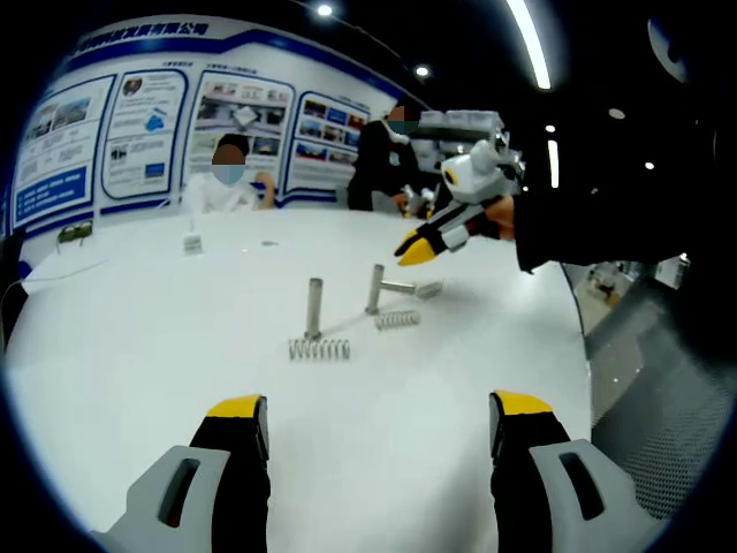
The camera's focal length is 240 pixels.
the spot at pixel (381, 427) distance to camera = 0.140 metres
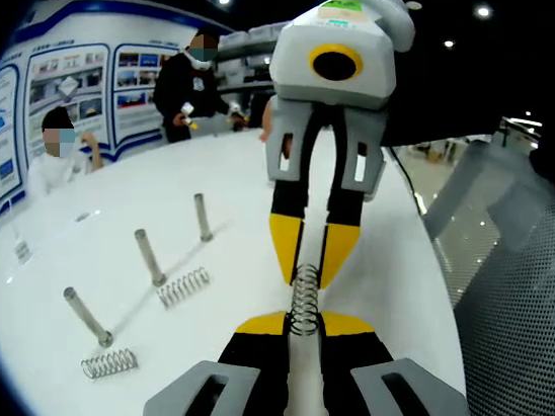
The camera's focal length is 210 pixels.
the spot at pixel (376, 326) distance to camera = 0.135 metres
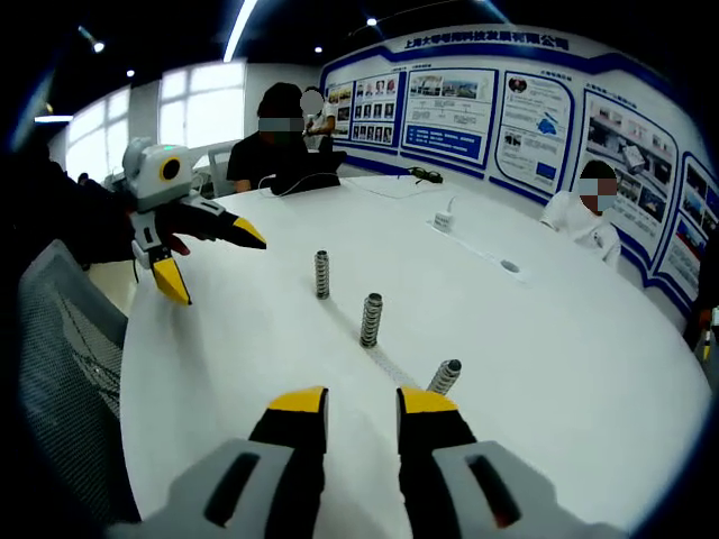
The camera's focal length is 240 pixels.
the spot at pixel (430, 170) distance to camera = 2.415 metres
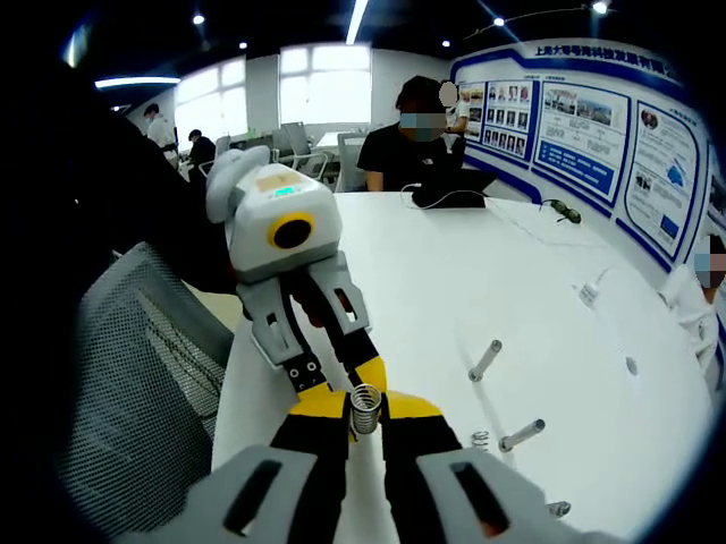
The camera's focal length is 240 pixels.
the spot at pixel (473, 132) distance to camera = 3.064 metres
